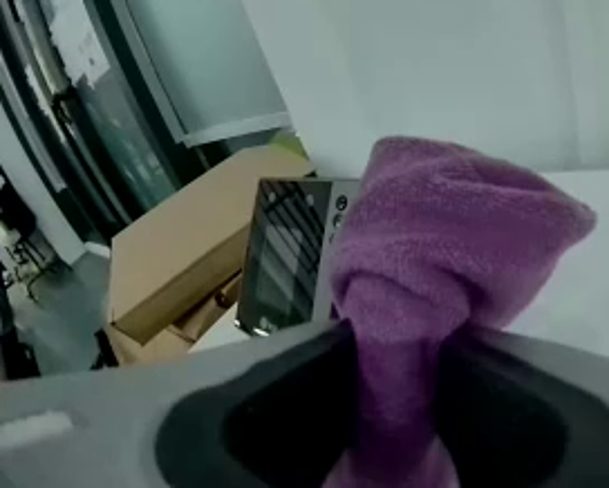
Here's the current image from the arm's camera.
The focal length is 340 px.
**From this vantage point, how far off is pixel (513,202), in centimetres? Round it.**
Estimated at 8 cm.

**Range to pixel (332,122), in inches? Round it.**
That's 17 in.

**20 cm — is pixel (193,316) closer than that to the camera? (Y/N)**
N

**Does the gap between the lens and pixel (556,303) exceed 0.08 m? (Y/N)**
Y

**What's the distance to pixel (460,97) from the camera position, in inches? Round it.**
Depth: 12 in.

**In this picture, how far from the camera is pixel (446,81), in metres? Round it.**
Approximately 0.31 m.

